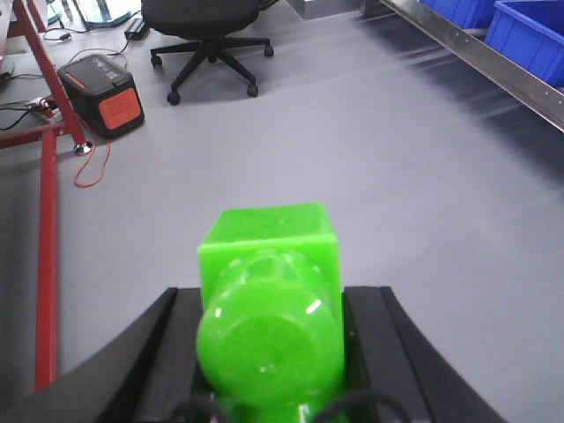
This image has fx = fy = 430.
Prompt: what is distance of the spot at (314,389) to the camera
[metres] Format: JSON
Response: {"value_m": 0.09}

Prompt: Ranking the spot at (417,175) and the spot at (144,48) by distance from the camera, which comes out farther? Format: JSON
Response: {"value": "spot at (144,48)"}

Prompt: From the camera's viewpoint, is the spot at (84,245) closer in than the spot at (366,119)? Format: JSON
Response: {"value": true}

